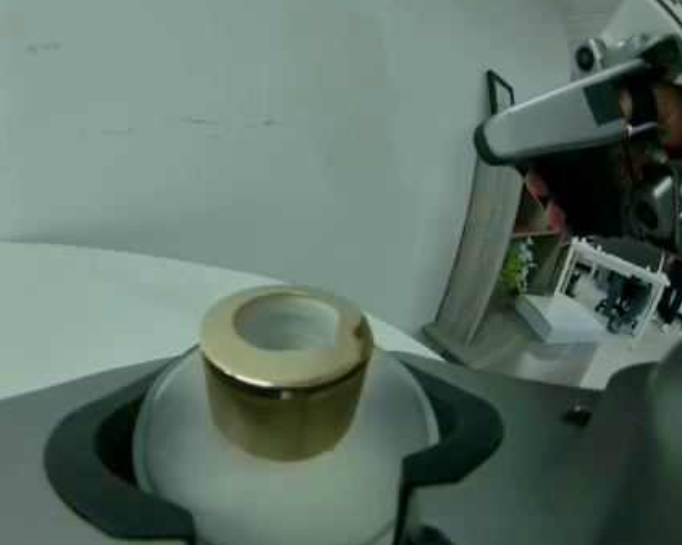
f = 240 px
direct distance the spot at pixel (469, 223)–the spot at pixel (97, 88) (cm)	87.6
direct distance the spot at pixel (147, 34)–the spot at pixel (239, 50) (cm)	14.5
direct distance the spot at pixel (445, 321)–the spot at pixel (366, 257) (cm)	44.0
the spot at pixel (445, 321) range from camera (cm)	81.8
